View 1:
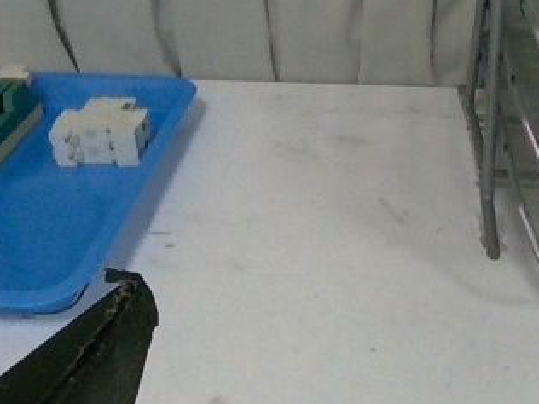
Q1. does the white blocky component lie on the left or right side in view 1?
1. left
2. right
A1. 1. left

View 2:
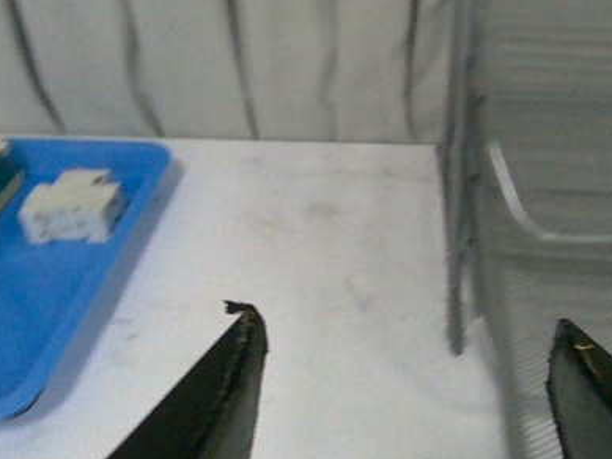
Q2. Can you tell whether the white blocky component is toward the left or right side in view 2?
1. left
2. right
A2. 1. left

